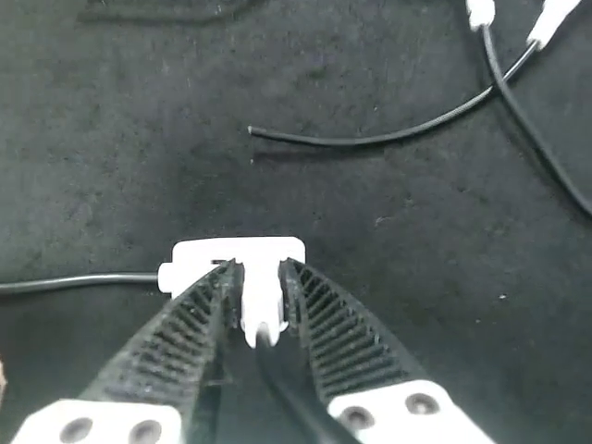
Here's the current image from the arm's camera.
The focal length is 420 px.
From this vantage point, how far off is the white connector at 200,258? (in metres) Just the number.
0.151
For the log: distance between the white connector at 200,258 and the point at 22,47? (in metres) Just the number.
0.132
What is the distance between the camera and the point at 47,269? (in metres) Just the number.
0.176
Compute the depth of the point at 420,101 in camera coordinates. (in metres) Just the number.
0.178
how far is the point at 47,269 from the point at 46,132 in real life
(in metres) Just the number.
0.059
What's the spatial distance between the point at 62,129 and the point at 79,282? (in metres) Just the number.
0.066
